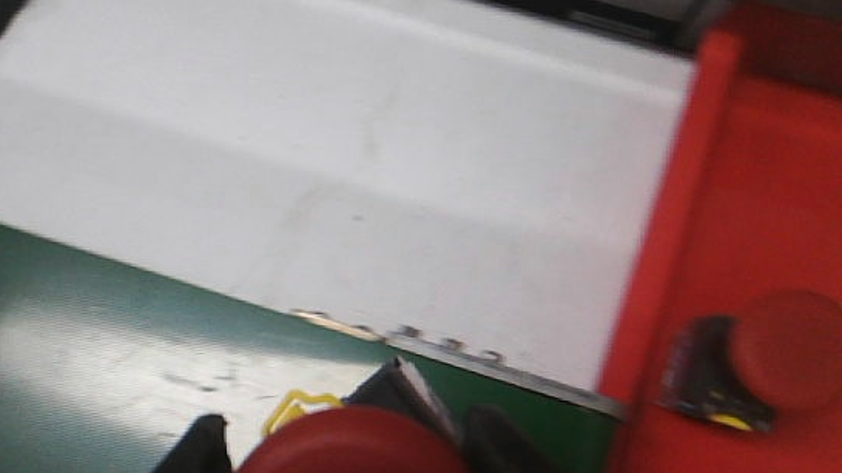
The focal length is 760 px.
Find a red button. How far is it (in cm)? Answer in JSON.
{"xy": [785, 342], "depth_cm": 22.8}
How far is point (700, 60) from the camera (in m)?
0.31
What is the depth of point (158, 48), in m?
0.36
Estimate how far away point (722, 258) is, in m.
0.31
